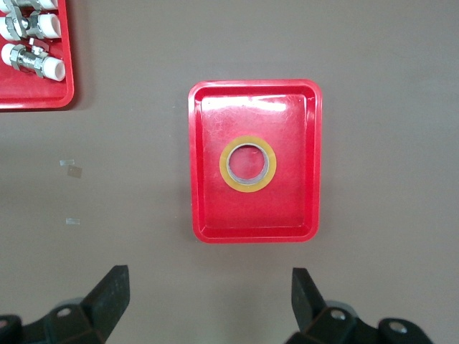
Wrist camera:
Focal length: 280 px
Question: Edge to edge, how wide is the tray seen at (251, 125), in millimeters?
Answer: About 263 millimeters

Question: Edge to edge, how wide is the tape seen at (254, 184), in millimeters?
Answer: About 111 millimeters

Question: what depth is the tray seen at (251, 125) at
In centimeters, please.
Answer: About 58.0 centimeters

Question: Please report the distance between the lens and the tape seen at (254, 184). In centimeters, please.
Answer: About 54.7 centimeters

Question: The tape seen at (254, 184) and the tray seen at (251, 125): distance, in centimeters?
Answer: About 12.6 centimeters

